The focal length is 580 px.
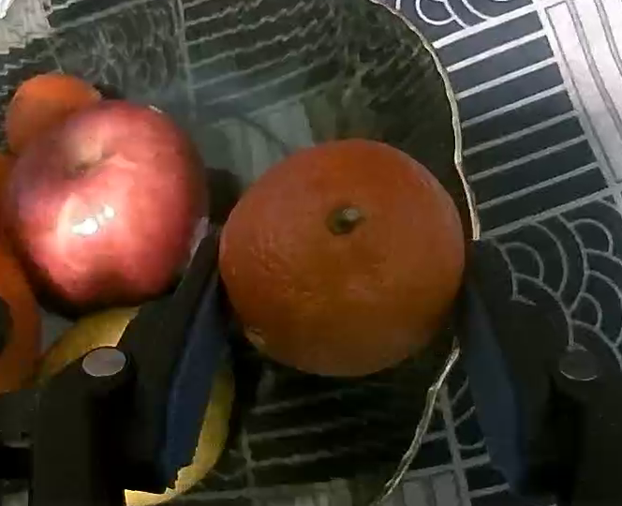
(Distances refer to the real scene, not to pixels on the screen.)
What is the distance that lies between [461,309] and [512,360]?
2.3cm

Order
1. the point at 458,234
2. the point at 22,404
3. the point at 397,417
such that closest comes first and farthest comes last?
the point at 22,404
the point at 458,234
the point at 397,417

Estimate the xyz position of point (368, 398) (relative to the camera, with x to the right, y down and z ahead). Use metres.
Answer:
(0.019, 0.050, 0.191)

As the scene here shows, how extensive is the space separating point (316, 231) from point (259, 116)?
0.141 meters

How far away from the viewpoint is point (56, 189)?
17.0 cm

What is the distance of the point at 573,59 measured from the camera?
180mm

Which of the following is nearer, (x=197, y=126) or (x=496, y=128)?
(x=496, y=128)

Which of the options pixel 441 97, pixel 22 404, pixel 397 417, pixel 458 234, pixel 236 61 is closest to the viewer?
pixel 22 404

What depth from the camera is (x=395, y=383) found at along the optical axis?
17.7 centimetres

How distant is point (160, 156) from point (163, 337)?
98mm

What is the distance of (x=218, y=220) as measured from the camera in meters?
0.222

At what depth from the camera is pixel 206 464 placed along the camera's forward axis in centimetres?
17.8

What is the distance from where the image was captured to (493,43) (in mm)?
191

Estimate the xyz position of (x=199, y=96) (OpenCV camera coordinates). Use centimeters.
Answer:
(-4.8, -6.5, 23.7)

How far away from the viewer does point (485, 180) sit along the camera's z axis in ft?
0.633

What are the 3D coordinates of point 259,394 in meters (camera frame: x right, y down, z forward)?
(-0.018, 0.052, 0.207)

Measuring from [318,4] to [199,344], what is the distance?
0.160 meters

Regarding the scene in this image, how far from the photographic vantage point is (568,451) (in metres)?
0.071

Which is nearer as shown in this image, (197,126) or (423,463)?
(423,463)

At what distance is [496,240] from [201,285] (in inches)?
4.59

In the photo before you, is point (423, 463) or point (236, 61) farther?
point (236, 61)

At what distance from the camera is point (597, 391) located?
0.075 m
